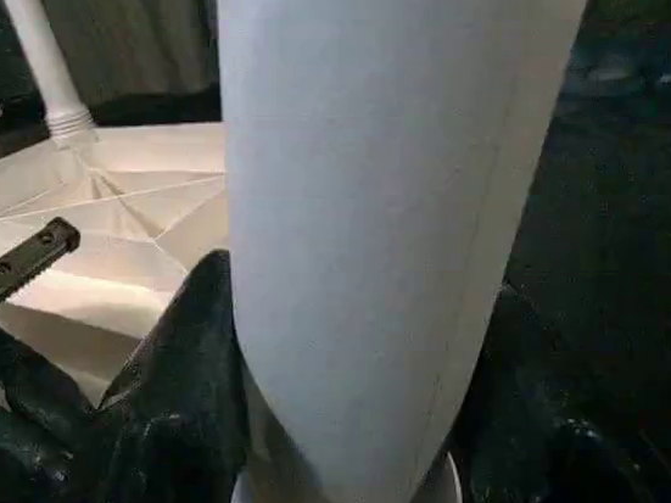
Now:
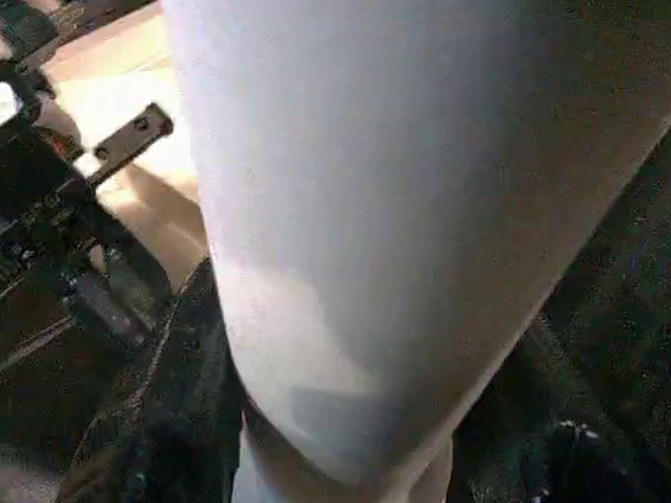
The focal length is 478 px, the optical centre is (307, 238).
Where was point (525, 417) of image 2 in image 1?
on the gripper
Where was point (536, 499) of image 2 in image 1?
on the gripper
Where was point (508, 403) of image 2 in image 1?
on the gripper
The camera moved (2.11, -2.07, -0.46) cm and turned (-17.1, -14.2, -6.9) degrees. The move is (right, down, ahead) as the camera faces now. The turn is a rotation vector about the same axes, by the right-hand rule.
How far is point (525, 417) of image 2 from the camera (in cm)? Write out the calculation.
In image 1: it moves with the camera, so can't triangulate
Estimated depth ≈ 6.9 cm
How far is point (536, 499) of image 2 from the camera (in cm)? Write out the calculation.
In image 1: it moves with the camera, so can't triangulate
Estimated depth ≈ 6.5 cm
